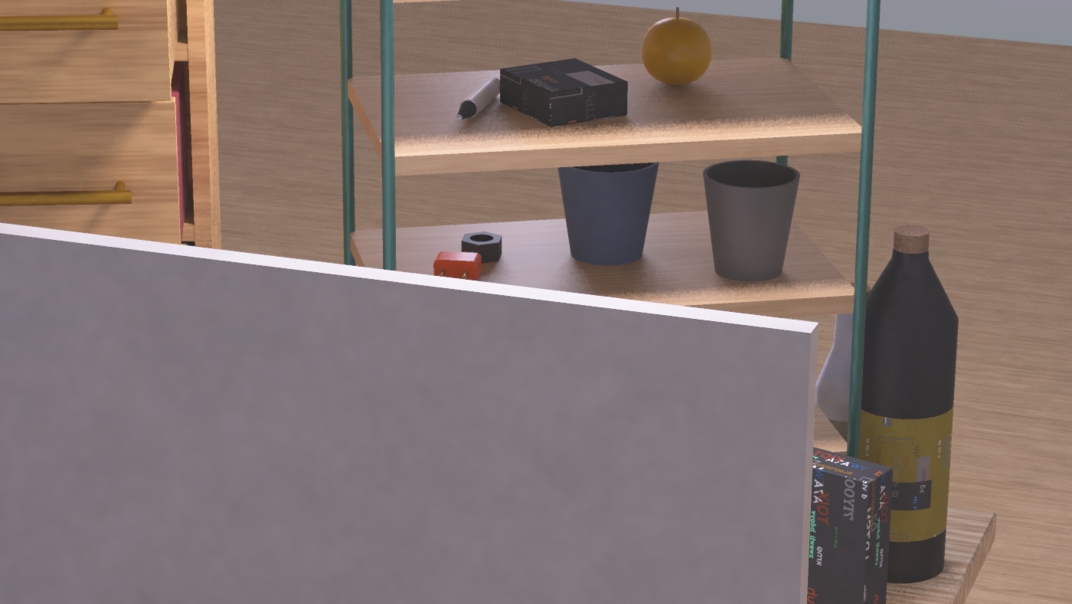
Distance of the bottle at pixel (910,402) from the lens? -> 2.5m or so.
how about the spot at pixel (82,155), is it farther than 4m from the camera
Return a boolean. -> false
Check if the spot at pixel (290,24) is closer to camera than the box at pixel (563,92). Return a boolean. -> false
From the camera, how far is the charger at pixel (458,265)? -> Its depth is about 2.4m.
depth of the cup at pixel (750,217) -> The cup at pixel (750,217) sits about 2.4m away.
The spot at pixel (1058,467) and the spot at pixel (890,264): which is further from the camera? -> The spot at pixel (1058,467) is more distant.
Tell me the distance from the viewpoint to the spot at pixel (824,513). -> Approximately 2.3m.
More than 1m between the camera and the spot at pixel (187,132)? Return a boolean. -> true
